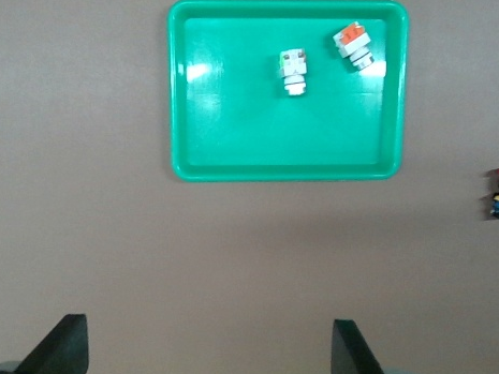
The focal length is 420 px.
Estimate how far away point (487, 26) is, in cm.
61.4
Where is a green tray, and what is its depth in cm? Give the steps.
Location: (238, 129)
Edges: (171, 90), (404, 90)
Size in the image = 404 - 171 = 233 px
Real size ≈ 33.5 cm
Depth = focal length × real size / size in the image = 420 × 33.5 / 233 = 60.4 cm
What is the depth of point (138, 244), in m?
0.643
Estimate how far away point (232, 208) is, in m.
0.641
